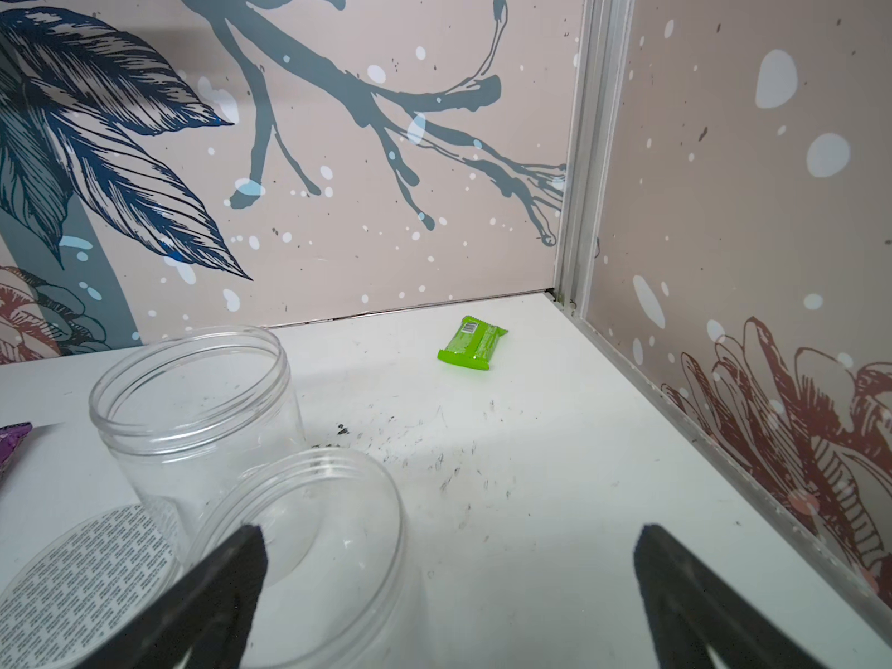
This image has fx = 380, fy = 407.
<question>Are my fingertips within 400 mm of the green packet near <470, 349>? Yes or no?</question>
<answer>Yes</answer>
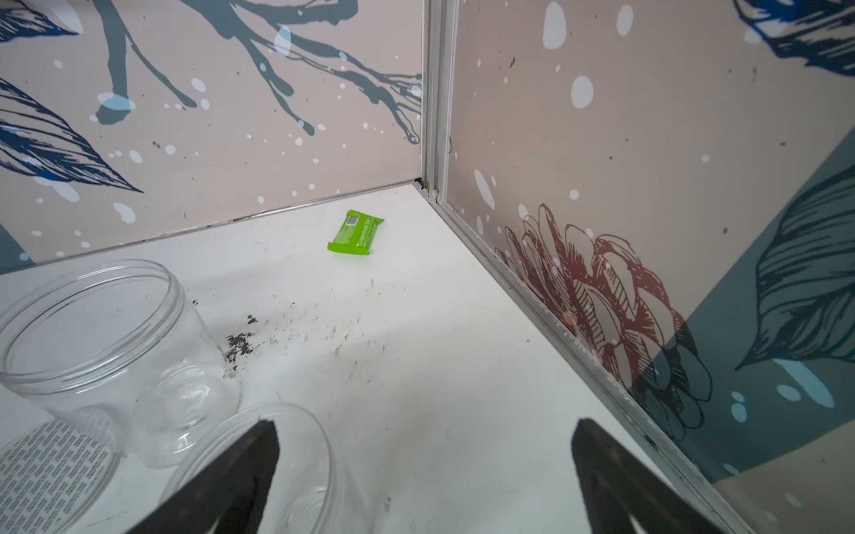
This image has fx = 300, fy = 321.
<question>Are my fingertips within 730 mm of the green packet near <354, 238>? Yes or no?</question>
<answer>Yes</answer>
